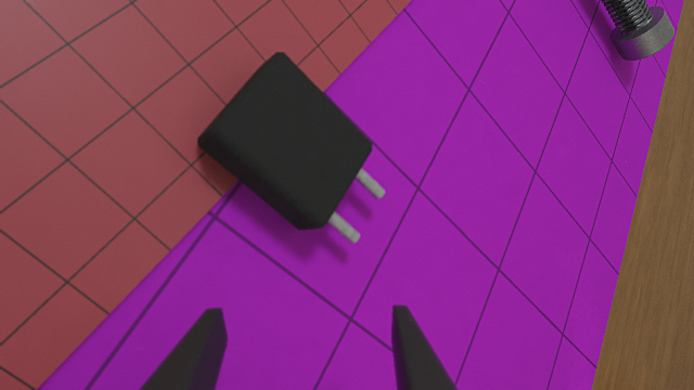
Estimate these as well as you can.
Find the distance between the plug at [291, 146] and the camera.
[A] 0.240 metres
[B] 0.128 metres
[C] 0.450 metres
[B] 0.128 metres
Is the spot at [29, 43] nearer the camera than the spot at [247, 351] is?
[A] No
[B] Yes
[B] Yes
What's the camera's distance to the spot at [640, 335]?
[A] 1.621 metres
[B] 5.127 metres
[C] 2.883 metres
[A] 1.621 metres
